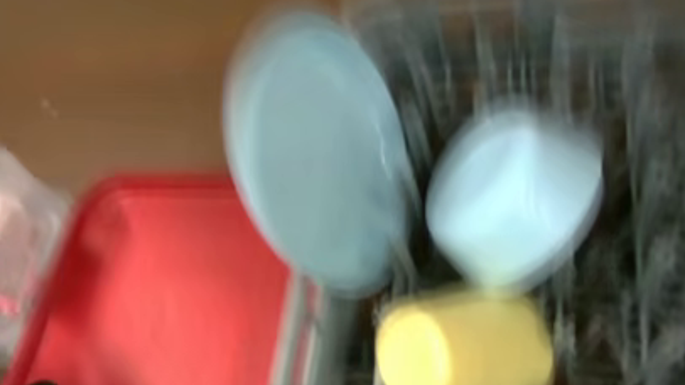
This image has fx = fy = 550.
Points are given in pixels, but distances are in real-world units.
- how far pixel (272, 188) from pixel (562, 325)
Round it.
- 22 cm.
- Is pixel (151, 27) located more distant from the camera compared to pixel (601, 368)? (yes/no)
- Yes.
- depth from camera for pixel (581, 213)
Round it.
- 32 cm.
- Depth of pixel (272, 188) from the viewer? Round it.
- 32 cm.
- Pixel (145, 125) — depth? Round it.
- 62 cm.
